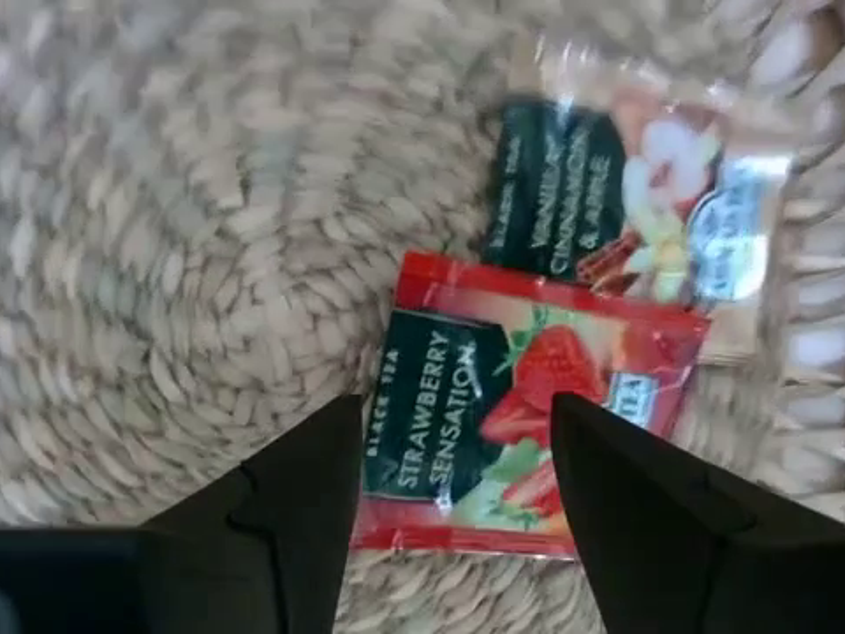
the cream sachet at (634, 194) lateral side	Right
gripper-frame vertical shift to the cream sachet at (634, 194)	Up 3.8 centimeters
